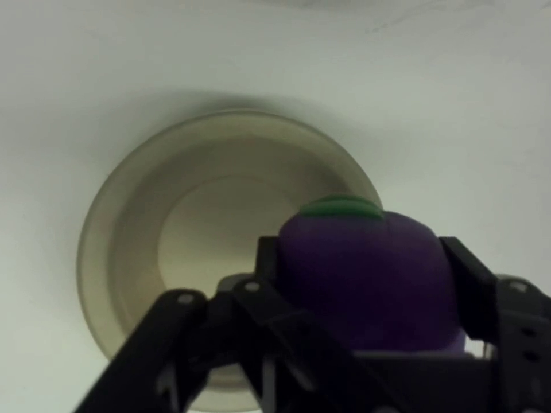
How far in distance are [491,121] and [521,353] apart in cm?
22.1

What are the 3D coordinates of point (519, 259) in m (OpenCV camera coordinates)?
(0.170, 0.037, 0.293)

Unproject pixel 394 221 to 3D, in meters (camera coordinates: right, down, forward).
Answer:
(0.045, 0.006, 0.160)

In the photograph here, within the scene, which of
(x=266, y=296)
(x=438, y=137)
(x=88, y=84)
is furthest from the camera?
(x=438, y=137)

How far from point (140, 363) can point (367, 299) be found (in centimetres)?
7.5

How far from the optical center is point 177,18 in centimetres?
22.0

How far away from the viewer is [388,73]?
251 millimetres

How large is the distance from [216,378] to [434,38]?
23.2cm

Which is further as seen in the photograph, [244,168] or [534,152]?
[534,152]

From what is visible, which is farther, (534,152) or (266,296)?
(534,152)

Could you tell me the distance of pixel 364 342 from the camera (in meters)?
0.133

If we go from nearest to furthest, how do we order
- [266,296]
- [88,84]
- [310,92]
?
[266,296], [88,84], [310,92]

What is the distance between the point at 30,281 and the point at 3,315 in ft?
0.076

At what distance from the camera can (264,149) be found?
21.6 centimetres

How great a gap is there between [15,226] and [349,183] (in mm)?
175

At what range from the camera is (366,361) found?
0.094 metres

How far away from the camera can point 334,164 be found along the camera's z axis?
0.214 m

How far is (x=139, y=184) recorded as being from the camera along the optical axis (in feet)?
0.640

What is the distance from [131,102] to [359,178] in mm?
126

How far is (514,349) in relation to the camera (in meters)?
0.089

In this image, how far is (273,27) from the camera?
232 mm

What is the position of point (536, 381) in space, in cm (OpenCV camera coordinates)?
(4.9, 3.3, 7.8)

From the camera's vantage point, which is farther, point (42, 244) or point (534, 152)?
point (534, 152)
